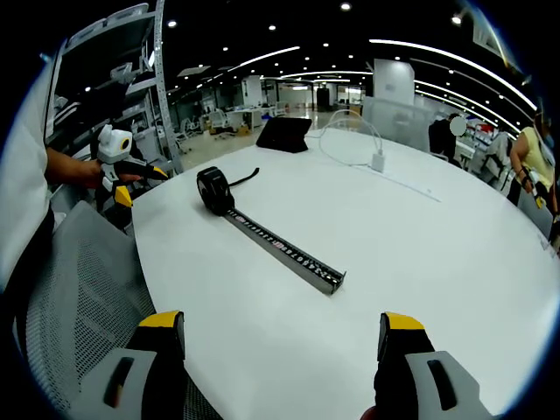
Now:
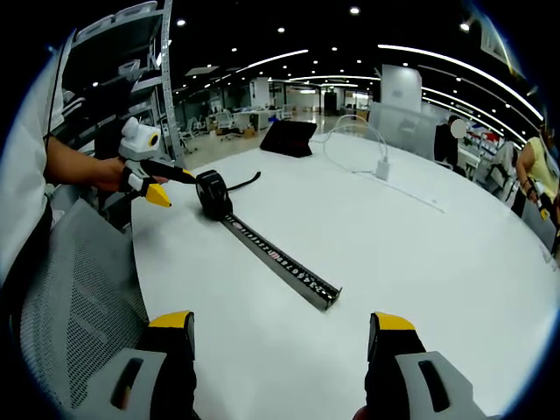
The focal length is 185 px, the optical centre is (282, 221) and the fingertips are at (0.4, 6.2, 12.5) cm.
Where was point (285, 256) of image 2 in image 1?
[289, 245]
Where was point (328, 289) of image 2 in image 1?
[332, 274]
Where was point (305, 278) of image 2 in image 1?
[310, 265]
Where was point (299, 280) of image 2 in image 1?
[304, 267]
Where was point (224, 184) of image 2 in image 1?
[225, 180]
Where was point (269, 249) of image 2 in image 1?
[273, 240]
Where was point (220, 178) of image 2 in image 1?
[222, 175]
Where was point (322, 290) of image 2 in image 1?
[327, 275]
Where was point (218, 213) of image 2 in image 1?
[220, 208]
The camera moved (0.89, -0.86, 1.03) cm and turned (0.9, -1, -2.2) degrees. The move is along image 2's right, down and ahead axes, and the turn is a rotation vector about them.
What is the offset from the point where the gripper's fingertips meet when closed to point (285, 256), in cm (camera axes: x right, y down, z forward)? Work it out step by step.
Same point in image 1: (289, 245)
Lens distortion: small
Corrected for the turn = (289, 245) rotated by (-0.9, 1, 2.2) degrees = (291, 248)
Shift in y = 248 - 256 = -8 px, too small to triangulate
Depth by eye ~ 24.9 cm
Right of the camera = (x - centre x) * depth / focal length = (285 - 282) * 24.9 / 185 = 0.4 cm
Down from the camera = (y - centre y) * depth / focal length = (256 - 221) * 24.9 / 185 = 4.7 cm
Offset = (right, down, depth) - fingertips = (0.4, 4.7, 24.9) - (0.4, 6.2, 12.5) = (0.0, -1.5, 12.4) cm
Would the fingertips close on that exact spot? no
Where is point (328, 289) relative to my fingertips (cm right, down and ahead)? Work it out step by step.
Same point in image 1: (332, 274)
Lens distortion: too large to triangulate
Depth by eye ~ 20.0 cm
Right of the camera ~ 5.3 cm
Down from the camera ~ 7.9 cm
Offset = (right, down, depth) - fingertips = (5.3, 7.9, 20.0) - (0.4, 6.2, 12.5) = (4.9, 1.7, 7.5) cm
Would the fingertips close on that exact spot? no
